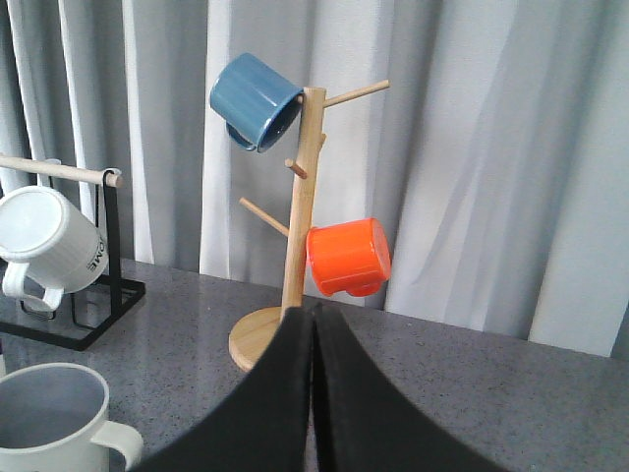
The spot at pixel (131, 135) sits 64.2 centimetres from the camera.
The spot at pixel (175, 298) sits 62.9 centimetres from the camera.
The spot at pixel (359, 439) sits 6.3 centimetres from the camera.
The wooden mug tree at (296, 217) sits 49.6 centimetres from the camera.
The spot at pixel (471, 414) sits 48.6 centimetres from the camera.
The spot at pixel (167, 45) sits 62.0 centimetres from the camera.
